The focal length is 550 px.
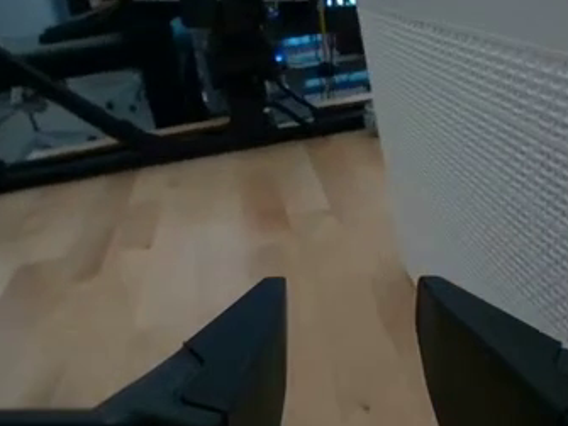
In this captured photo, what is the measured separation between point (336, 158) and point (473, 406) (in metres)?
0.588

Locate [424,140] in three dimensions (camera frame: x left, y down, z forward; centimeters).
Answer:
(-6.9, -3.6, 26.9)

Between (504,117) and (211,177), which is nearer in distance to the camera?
(504,117)

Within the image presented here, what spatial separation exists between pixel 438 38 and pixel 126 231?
1.389 feet

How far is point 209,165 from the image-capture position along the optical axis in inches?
27.98

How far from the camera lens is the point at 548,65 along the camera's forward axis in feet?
0.461

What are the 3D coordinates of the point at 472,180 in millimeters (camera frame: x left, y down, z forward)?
(-76, -13, 221)

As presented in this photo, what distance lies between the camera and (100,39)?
1.122 m

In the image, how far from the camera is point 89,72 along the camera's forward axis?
3.669 feet

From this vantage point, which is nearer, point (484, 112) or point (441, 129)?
point (484, 112)

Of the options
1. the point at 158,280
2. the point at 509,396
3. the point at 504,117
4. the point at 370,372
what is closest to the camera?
the point at 509,396

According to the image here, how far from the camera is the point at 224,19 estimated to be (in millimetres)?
533

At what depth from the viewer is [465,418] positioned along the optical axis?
82 millimetres

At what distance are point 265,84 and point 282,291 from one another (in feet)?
2.188

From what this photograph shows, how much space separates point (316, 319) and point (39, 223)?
383 mm

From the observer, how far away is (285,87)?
75.0cm

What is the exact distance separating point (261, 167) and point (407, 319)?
0.352 meters

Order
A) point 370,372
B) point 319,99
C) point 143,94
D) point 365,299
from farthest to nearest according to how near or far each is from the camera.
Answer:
point 143,94
point 319,99
point 365,299
point 370,372

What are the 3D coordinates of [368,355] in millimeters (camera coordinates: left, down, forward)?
(-52, 88, 338)

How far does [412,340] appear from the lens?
344mm

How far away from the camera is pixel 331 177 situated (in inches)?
24.06

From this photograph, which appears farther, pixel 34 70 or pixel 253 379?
pixel 34 70

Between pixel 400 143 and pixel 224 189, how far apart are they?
337mm
